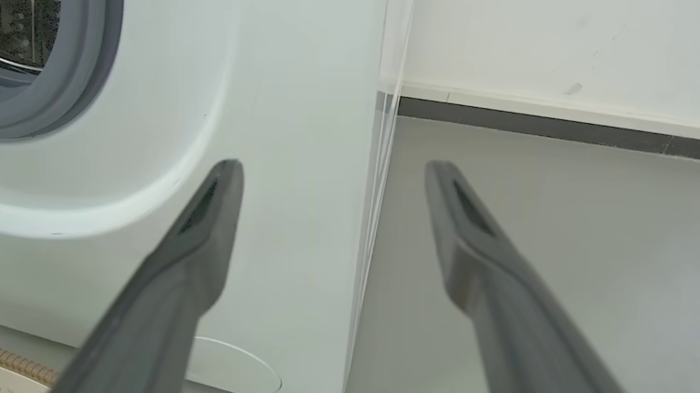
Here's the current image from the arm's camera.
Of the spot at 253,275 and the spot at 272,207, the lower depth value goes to the spot at 272,207.
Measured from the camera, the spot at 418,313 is 23 inches away.
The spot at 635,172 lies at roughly 32 inches from the camera.
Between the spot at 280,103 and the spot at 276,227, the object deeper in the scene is the spot at 276,227.
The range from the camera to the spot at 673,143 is 32 inches.
